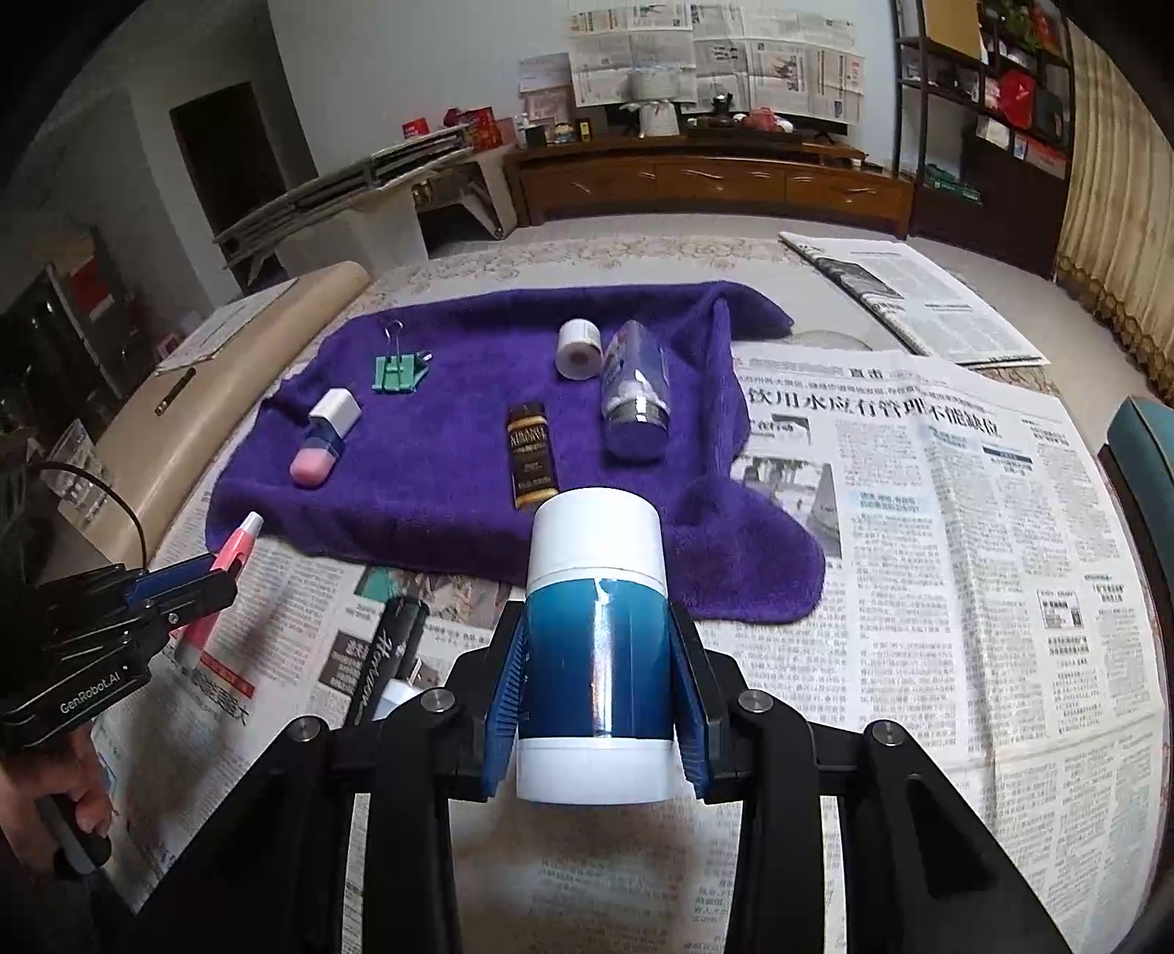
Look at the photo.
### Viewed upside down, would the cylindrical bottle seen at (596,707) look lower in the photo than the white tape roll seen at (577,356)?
No.

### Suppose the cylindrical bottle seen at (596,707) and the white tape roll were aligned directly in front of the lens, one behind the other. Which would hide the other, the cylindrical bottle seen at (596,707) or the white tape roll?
The cylindrical bottle.

